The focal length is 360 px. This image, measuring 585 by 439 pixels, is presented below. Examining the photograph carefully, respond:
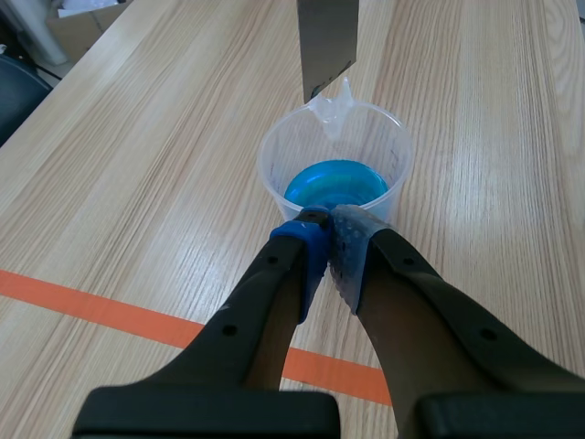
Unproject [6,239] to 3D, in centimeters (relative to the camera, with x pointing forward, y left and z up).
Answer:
(33.3, 27.0, -1.2)

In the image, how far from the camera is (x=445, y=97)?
14.01 inches

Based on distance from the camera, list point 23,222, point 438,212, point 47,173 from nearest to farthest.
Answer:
point 438,212 → point 23,222 → point 47,173

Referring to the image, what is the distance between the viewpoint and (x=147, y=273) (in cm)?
29.3

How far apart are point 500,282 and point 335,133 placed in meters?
0.157

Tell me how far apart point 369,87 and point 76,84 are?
372 millimetres

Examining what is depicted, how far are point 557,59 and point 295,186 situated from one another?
1.031ft

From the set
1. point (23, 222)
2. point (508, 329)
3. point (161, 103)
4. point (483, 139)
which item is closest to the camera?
point (508, 329)

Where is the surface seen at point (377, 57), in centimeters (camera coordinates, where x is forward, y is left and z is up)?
(40.5, -9.3, 19.1)

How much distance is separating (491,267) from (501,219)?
4.3cm

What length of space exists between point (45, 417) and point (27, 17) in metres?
1.889

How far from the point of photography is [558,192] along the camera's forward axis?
0.282m

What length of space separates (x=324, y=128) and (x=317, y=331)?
142mm

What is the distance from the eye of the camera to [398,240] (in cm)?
9.8

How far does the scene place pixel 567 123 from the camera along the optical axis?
0.318 m

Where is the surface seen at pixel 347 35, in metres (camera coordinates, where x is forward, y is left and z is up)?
(0.196, -0.029, 0.105)

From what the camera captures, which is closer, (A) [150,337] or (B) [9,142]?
(A) [150,337]

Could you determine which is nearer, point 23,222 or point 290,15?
point 23,222

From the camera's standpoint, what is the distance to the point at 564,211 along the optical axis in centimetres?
27.3

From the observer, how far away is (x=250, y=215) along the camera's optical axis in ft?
1.017

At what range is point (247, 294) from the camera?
0.076 m

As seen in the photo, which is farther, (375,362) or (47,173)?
(47,173)

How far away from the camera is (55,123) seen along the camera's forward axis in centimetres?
42.0
